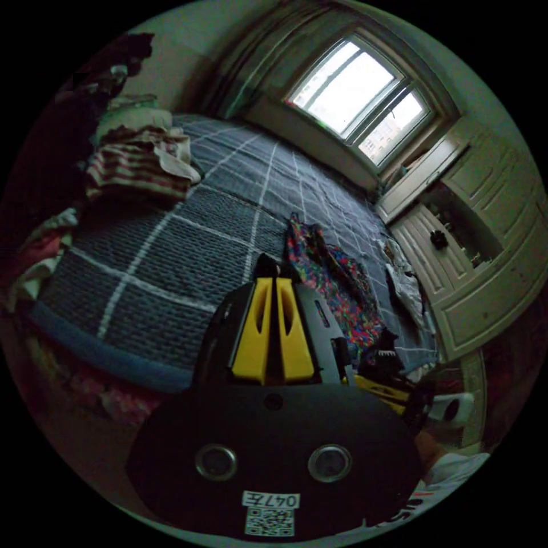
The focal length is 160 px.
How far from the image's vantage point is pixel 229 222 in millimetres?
418

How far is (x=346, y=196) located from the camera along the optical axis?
5.373 ft

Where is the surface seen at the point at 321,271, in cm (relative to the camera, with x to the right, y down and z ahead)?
(15.0, -2.5, 52.1)

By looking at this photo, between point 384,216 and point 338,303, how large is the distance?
2176mm

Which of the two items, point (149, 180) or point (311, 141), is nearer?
point (149, 180)

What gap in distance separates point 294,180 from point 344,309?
869mm

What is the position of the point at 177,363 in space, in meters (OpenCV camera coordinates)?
(-0.148, 0.127, 0.196)

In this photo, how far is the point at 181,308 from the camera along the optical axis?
24.3cm

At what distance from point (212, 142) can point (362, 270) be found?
1.10 m

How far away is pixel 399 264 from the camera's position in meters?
1.06

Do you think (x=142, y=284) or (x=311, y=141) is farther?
(x=311, y=141)

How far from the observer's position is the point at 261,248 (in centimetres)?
43.7

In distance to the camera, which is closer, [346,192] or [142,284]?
[142,284]

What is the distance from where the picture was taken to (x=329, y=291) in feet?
1.62

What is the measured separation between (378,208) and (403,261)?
143.9 centimetres

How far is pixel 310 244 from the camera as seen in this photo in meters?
0.56

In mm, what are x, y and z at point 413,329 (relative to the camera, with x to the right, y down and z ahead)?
(935, 340, 825)

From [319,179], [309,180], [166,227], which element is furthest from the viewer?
[319,179]

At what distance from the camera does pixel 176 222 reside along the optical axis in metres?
0.33

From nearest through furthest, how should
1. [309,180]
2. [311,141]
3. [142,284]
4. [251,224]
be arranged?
[142,284] → [251,224] → [309,180] → [311,141]

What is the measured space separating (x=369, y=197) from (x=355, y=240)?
193.2cm

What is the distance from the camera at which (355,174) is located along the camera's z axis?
2.01 meters

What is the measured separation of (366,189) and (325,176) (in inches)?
42.44
